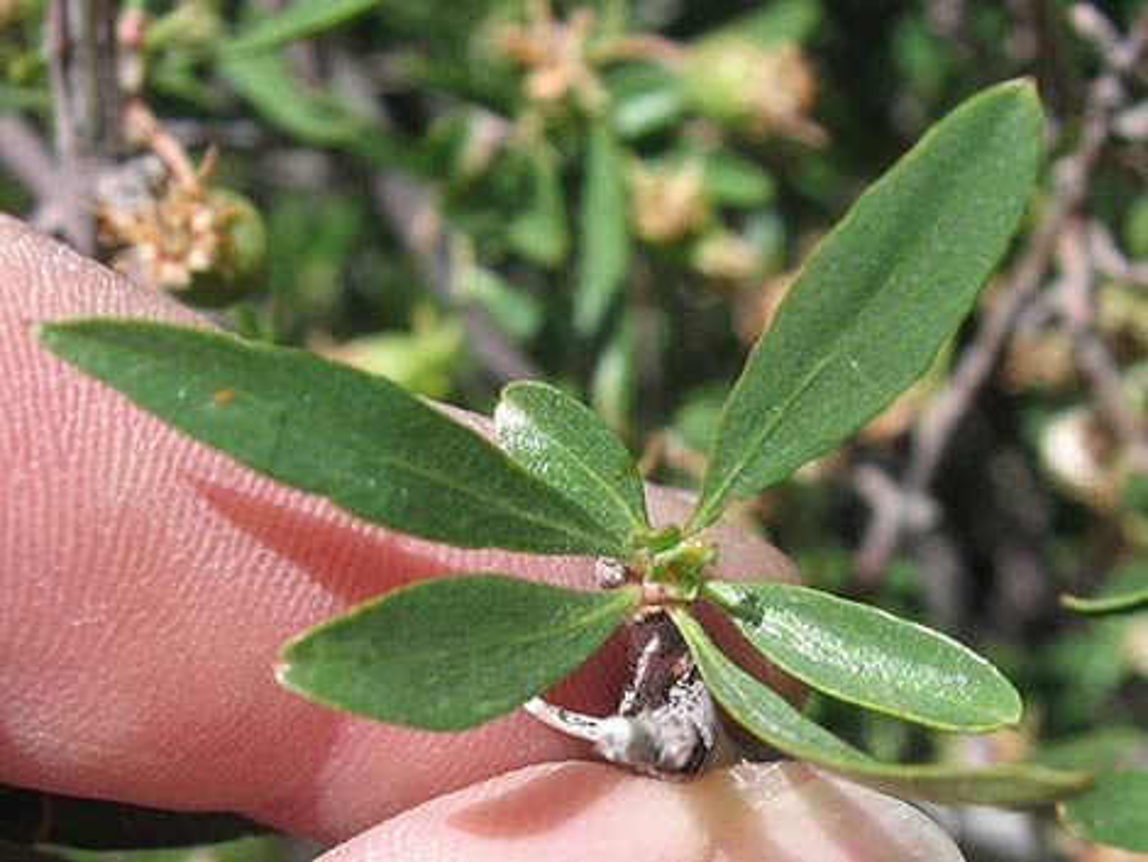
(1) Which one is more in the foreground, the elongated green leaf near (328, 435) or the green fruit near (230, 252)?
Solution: elongated green leaf
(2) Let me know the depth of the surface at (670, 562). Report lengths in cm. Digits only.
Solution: 8.9
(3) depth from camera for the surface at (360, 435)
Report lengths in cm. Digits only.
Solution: 8.3
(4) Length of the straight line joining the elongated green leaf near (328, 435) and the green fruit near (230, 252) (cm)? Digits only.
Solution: 2.9
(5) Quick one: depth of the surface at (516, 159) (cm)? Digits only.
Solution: 13.1
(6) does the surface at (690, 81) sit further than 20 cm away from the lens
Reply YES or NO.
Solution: NO
